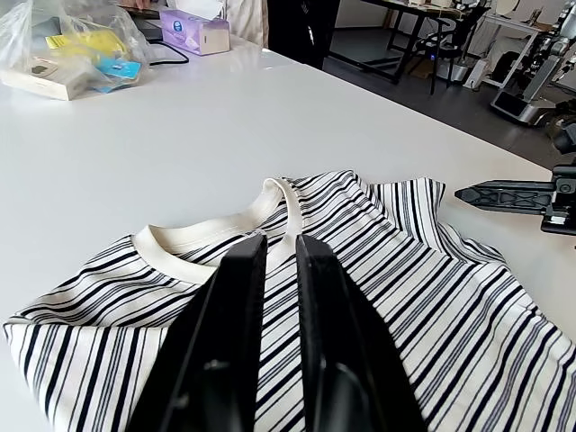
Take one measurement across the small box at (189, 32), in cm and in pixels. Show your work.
Actual size ~ 15.2 cm
Edge pixels: (162, 27), (228, 41)
Apparent size = sqrt((228 - 162)**2 + (41 - 27)**2) = 67 px
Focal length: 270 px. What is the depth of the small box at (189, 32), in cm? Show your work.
Depth = focal length * actual size / apparent size = 270 * 15.2 / 67 = 61.3 cm
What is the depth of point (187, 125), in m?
0.393
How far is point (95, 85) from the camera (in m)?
0.425
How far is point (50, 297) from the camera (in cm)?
18.3
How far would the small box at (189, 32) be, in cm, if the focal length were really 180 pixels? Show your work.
Depth = focal length * actual size / apparent size = 180 * 15.2 / 67 = 40.8 cm
